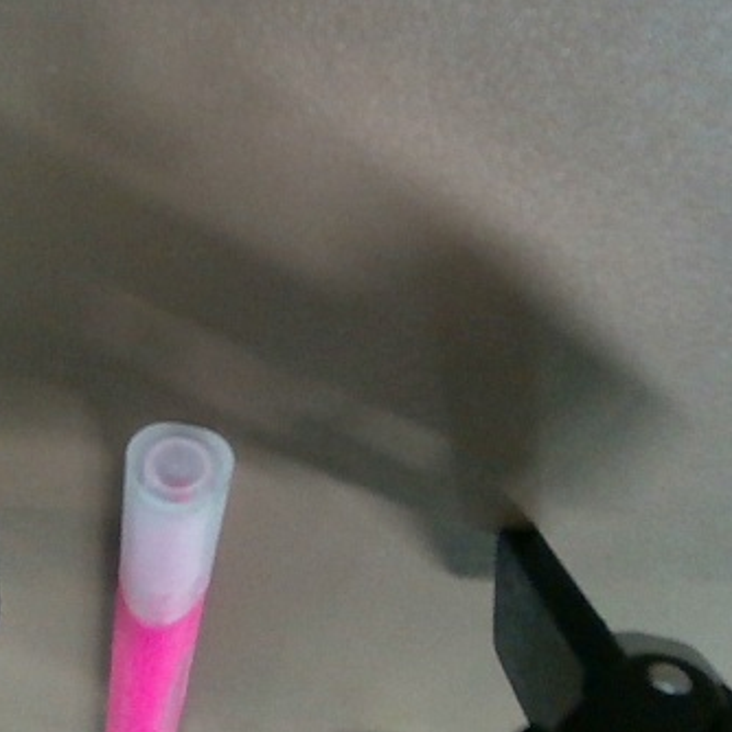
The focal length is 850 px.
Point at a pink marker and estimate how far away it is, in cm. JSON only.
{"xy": [178, 470], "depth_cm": 12.4}
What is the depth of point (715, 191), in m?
0.09
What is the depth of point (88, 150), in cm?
9.4
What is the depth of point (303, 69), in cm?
8.5
